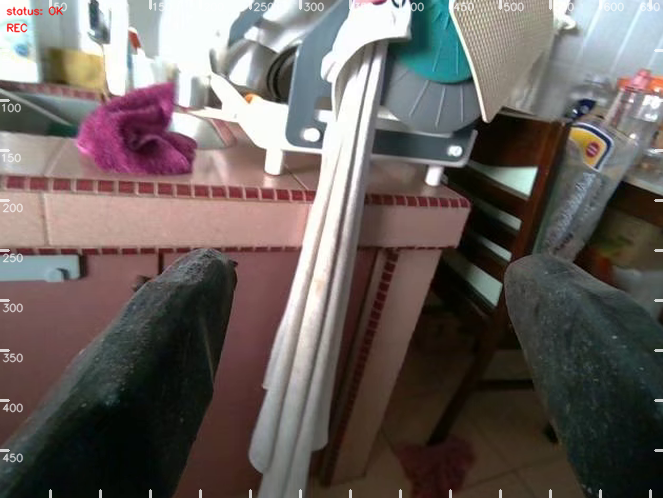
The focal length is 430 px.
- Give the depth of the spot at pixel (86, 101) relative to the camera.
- 82.4 centimetres
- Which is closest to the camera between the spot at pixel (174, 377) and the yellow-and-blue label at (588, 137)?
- the spot at pixel (174, 377)
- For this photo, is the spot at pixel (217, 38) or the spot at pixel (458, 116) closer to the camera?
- the spot at pixel (458, 116)
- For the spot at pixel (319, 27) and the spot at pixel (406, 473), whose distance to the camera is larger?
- the spot at pixel (406, 473)
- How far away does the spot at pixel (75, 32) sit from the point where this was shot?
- 83.6 centimetres
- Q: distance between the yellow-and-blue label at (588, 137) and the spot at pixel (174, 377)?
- 102.5 centimetres
